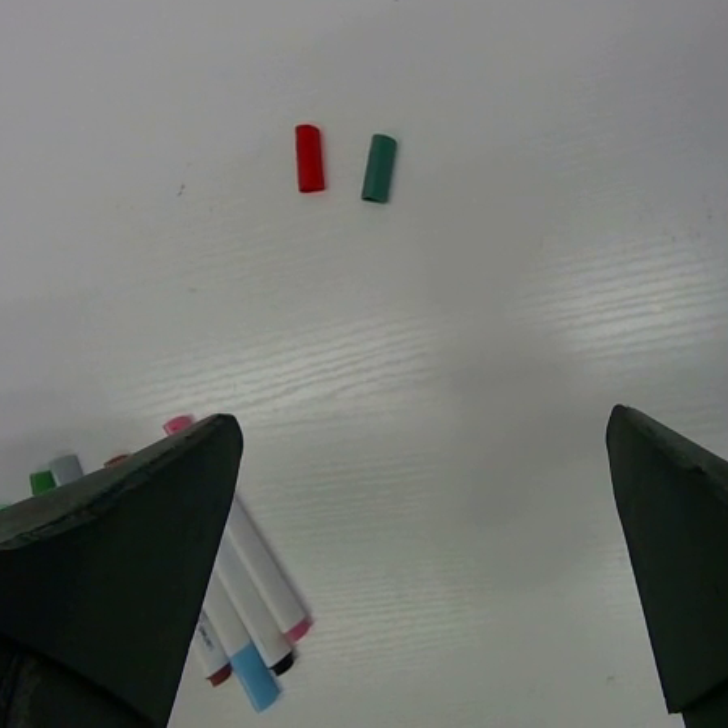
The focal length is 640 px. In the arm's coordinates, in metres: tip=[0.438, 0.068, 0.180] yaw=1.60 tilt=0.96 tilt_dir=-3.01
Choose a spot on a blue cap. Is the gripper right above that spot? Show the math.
Blue cap: at (258, 683)
Spot straight below the gripper: (484, 411)
Gap right in the picture ≈ -0.112 m
Gap up in the picture ≈ -0.130 m
Picture right, in the arm's axes = (cos(yaw), sin(yaw)) = (cos(1.60), sin(1.60)) = (-0.029, 1.000)
Picture up, in the arm's axes = (-sin(yaw), cos(yaw)) = (-1.000, -0.029)
Move = gap right × picture right + gap up × picture up = -0.112 × (-0.029, 1.000) + (-0.130) × (-1.000, -0.029) = (0.133, -0.108) m
Goal = tip + move = (0.438, 0.068) + (0.133, -0.108) = (0.571, -0.040) m
Length of the move = √(0.133² + (-0.108)²) = 0.171 m
Lined up (within 0.02 m)? 0.171 ≥ 0.02, so no
